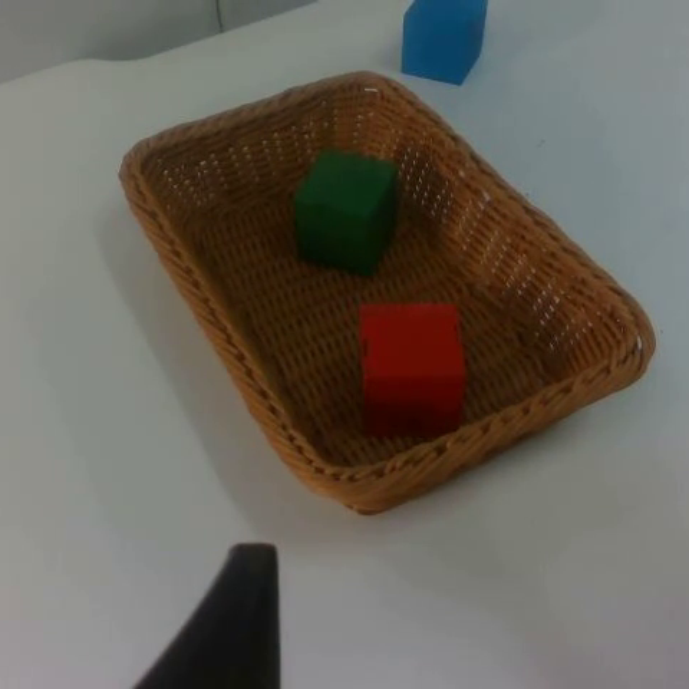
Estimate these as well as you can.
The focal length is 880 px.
From a fixed spot the same distance from both, which of the wicker basket located at x=559, y=338 or the red cube located at x=412, y=340 would need more zoom to fill the frame?
A) the red cube B) the wicker basket

A) the red cube

After setting the jaws for the green block located at x=348, y=194 and then reaching for the wicker basket located at x=559, y=338, is the jaw gap too narrow or too wide?
A) too narrow B) too wide

A) too narrow

Say the wicker basket located at x=559, y=338 is blown leftward. Does it drift toward the middle or the edge of the image?
A) the middle B) the edge

A) the middle

